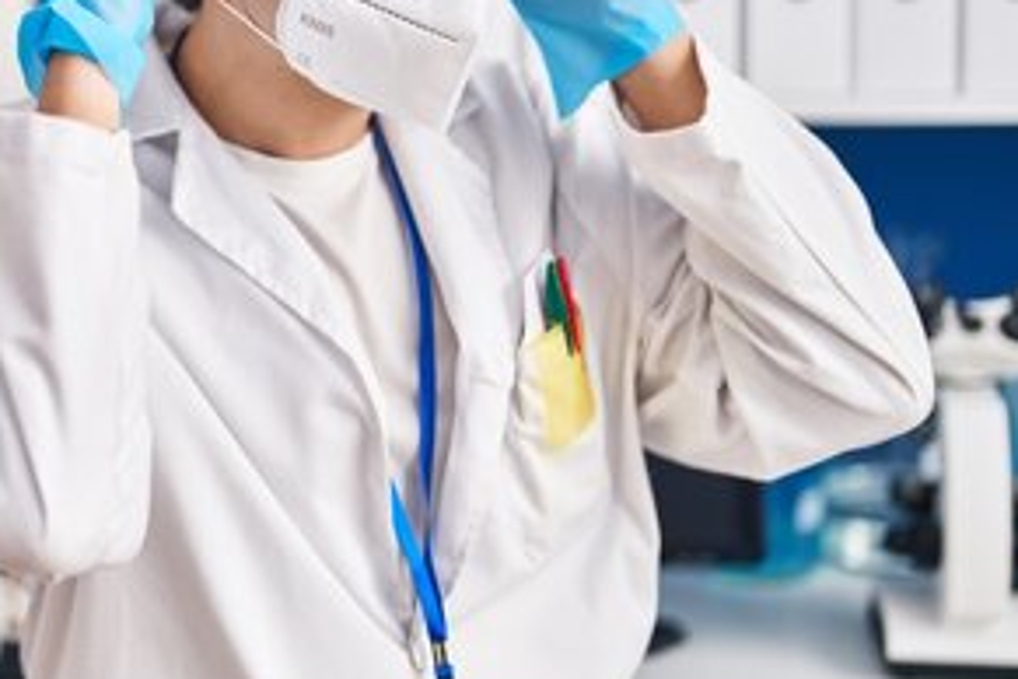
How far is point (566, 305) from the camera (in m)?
1.485
